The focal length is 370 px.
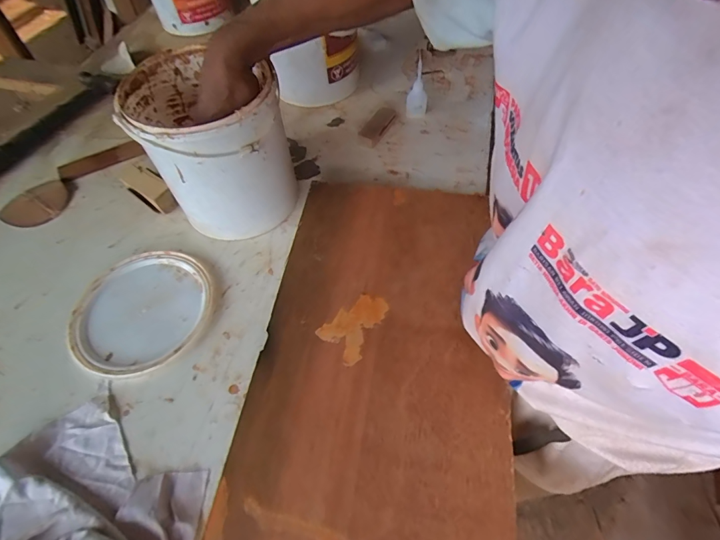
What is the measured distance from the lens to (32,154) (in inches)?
26.27

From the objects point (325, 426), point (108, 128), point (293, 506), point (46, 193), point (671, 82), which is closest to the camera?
point (671, 82)

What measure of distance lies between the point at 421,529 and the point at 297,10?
527 millimetres

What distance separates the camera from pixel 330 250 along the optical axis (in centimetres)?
49.9

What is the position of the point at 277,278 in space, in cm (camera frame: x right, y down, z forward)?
(-11.2, 1.2, 50.8)

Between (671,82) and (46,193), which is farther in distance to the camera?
(46,193)

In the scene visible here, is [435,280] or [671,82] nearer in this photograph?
[671,82]

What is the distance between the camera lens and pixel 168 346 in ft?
1.524

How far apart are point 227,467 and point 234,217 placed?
0.997 feet

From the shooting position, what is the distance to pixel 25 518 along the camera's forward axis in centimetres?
35.8

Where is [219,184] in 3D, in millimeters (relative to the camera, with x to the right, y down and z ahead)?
(-170, -103, 452)

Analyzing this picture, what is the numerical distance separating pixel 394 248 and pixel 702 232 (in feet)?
1.190

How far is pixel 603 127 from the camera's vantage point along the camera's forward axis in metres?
0.170

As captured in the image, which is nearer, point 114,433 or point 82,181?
point 114,433

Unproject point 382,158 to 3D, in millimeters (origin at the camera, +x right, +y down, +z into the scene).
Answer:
(37, -187, 626)

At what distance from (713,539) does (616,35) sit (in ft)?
4.794

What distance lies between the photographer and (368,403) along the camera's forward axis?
0.397 m

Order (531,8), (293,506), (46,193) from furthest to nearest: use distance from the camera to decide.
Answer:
(46,193)
(293,506)
(531,8)

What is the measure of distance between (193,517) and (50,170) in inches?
24.95

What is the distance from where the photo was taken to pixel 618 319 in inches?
7.98

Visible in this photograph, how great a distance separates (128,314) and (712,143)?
0.554m

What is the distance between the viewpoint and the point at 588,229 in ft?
0.633

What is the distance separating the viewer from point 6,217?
0.570m
